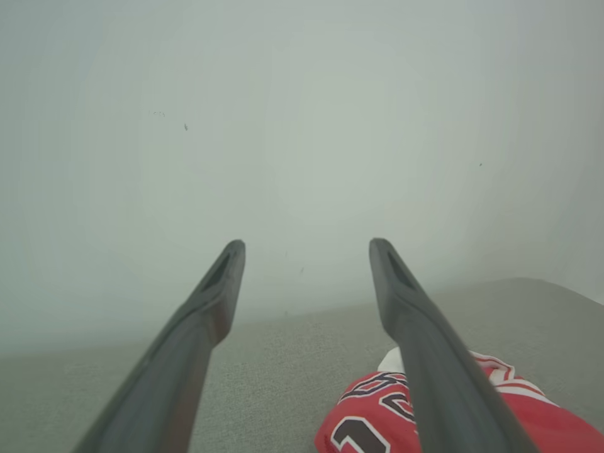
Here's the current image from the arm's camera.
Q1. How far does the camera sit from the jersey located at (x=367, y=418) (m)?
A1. 0.190

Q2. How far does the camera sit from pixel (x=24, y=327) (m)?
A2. 0.441

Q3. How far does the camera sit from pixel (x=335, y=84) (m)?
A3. 0.497

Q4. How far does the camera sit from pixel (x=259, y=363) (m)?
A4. 0.326

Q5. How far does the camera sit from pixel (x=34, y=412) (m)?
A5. 0.247

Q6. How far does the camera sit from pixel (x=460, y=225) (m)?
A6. 0.663

